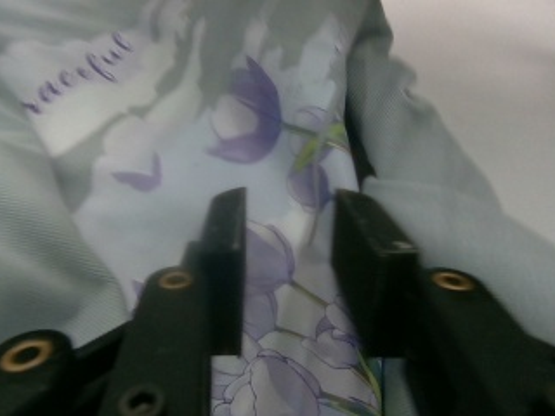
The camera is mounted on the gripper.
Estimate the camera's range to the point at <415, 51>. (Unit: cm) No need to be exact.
20 cm
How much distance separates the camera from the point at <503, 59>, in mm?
211 mm
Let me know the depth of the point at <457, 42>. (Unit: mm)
215 mm
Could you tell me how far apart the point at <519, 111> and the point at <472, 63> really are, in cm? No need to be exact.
4 cm
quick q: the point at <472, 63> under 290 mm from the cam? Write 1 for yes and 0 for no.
1
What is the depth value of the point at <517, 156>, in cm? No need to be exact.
17 cm
